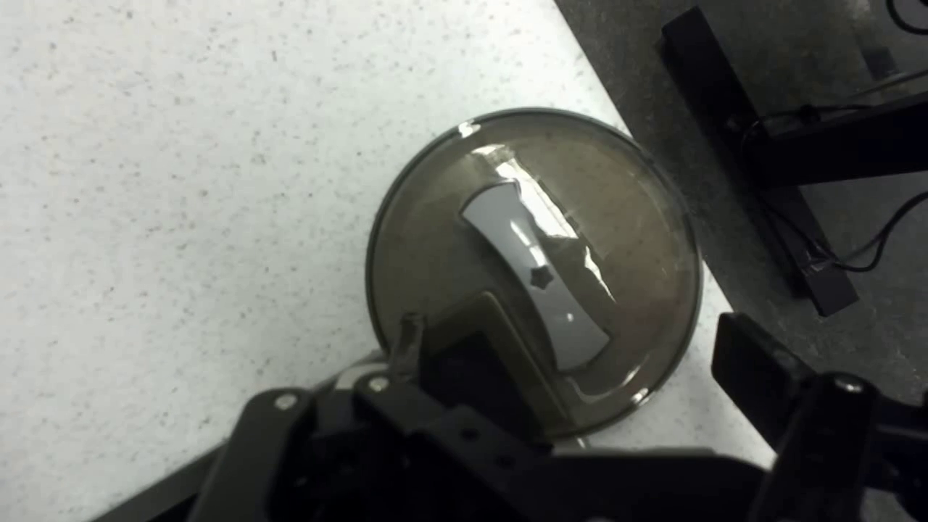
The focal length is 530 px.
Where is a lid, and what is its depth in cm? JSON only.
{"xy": [533, 233], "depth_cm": 16.8}
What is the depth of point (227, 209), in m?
0.188
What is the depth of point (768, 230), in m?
1.003
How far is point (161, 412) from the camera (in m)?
0.195
